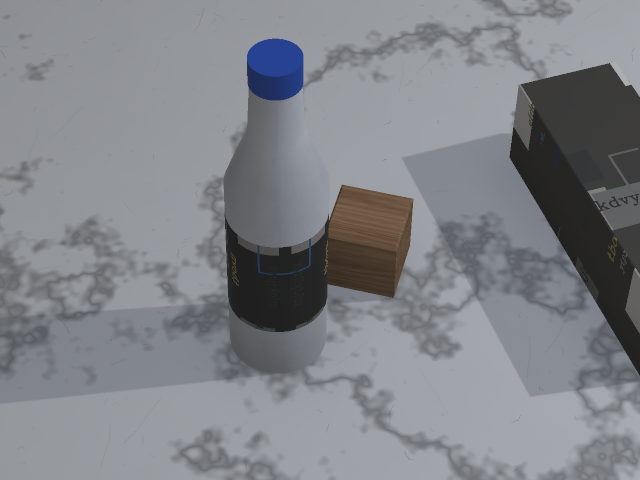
The distance of the point at (221,246) from the cube seen at (368,240) is about 11.1 centimeters.
The camera sees the bottle seen at (276,221) at a depth of 97.1 centimeters.
The range from the camera to the point at (221,246) is 114.2 centimeters.
Looking through the camera, the cube seen at (368,240) is about 108.3 centimeters away.
The distance separating the point at (622,295) and the bottle seen at (276,221) is roughly 23.4 centimeters.
